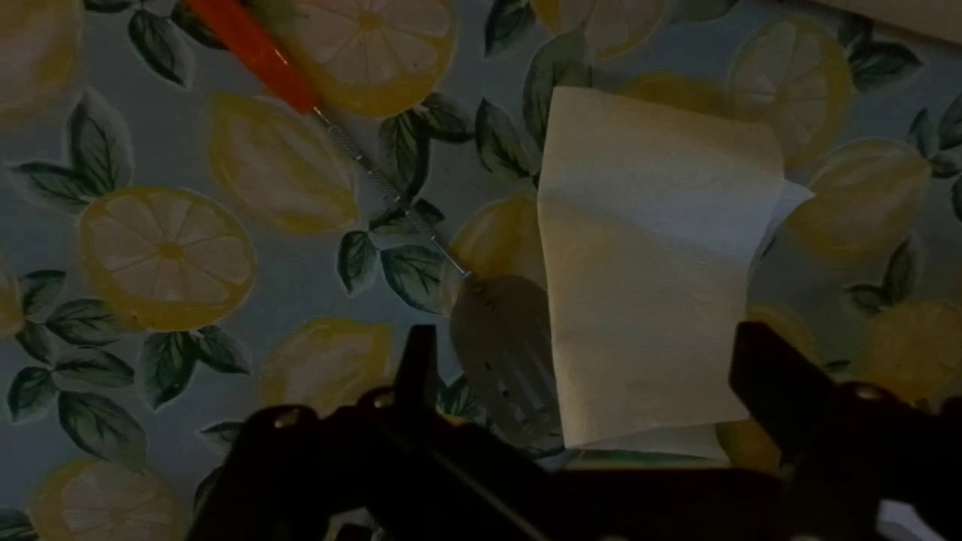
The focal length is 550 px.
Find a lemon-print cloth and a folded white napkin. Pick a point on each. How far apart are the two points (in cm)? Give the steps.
Lemon-print cloth: pixel (46, 233), depth ≈ 27.0 cm
Folded white napkin: pixel (654, 285), depth ≈ 30.8 cm
Gap across the image ≈ 31.0 cm
Depth gap = 30.8 - 27.0 = 3.8 cm
Total distance = √(gap across the image² + depth gap²) = √(31.0² + 3.8²) = 31.2 cm
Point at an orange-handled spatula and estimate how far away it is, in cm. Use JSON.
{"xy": [495, 330], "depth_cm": 31.0}
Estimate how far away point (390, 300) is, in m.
0.298
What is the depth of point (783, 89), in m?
0.305
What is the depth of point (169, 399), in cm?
29.8
